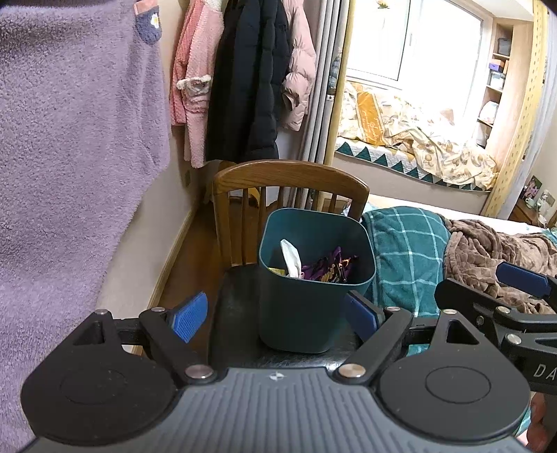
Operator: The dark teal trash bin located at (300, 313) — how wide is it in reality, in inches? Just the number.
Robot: 7.4
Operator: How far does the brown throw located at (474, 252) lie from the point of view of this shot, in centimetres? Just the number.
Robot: 70.3
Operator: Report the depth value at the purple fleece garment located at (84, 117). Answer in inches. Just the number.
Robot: 14.3
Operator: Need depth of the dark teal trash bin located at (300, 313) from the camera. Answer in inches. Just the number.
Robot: 18.8
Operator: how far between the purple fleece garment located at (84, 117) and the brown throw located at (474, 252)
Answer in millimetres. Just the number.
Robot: 1145
